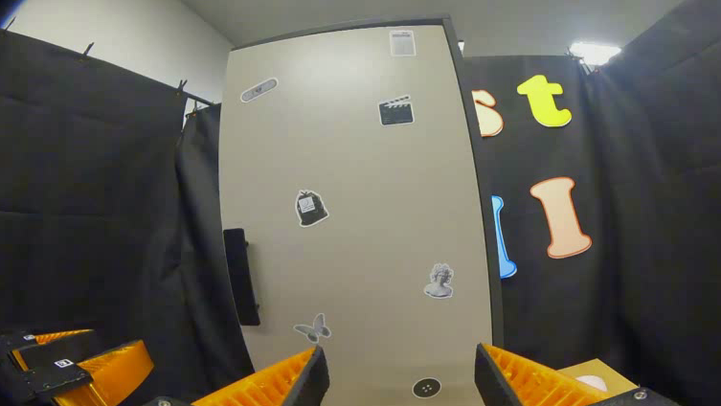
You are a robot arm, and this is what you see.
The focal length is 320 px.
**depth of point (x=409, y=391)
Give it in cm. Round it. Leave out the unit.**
36

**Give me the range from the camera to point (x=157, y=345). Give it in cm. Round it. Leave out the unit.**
81

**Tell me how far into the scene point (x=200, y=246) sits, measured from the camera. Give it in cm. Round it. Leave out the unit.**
102

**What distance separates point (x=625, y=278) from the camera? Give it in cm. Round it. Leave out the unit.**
70

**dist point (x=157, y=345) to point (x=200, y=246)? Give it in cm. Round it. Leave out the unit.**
47

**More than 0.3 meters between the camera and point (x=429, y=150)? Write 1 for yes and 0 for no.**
1

